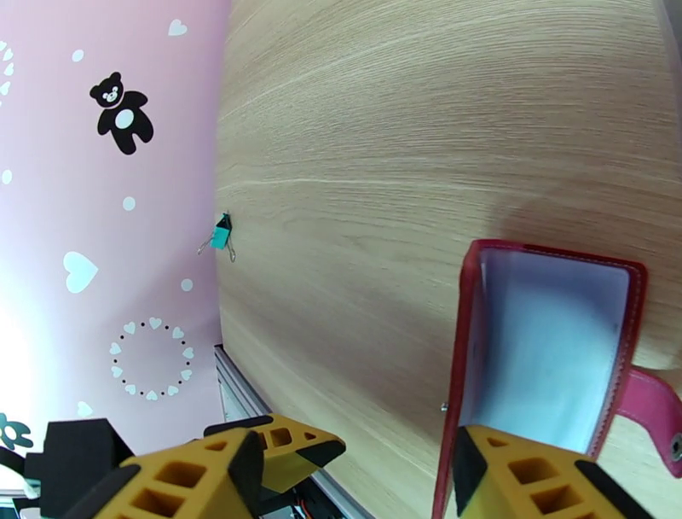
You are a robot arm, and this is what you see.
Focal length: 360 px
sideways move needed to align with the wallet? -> 8.1 centimeters to the right
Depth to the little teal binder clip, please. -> approx. 45.3 centimeters
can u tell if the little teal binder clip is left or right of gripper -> left
